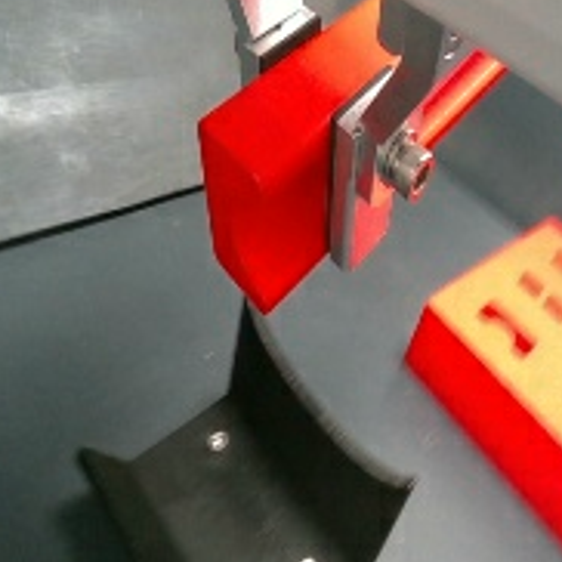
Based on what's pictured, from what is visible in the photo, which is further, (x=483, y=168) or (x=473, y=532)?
(x=483, y=168)

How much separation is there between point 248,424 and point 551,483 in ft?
0.66

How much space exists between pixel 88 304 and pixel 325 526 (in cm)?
20.0

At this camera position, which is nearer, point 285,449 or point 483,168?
point 285,449

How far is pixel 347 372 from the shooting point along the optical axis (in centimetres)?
36.1

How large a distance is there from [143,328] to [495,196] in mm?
442

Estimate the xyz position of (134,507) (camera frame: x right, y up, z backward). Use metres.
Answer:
(-0.072, -0.084, -0.237)

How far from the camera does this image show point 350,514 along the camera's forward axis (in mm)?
251

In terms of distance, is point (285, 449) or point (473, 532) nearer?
point (285, 449)

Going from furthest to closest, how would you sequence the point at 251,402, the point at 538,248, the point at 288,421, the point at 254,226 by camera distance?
1. the point at 538,248
2. the point at 251,402
3. the point at 288,421
4. the point at 254,226

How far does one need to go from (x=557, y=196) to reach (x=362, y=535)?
43.2 centimetres

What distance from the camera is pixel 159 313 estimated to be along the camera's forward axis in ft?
1.16

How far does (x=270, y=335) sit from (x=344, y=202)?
14.6cm

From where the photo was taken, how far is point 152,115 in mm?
433

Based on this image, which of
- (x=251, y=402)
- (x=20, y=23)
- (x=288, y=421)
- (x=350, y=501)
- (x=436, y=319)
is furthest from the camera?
(x=20, y=23)

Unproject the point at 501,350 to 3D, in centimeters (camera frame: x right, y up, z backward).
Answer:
(15.7, -3.7, -33.6)

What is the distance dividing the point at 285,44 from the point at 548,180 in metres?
0.50

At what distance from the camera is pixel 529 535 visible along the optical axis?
0.31 meters

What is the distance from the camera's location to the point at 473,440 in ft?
1.13

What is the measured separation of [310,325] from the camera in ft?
1.26

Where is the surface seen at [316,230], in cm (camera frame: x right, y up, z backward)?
(1.1, 1.2, -14.8)

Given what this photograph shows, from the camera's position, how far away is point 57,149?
37.9cm

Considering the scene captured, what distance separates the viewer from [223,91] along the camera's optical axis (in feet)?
1.59
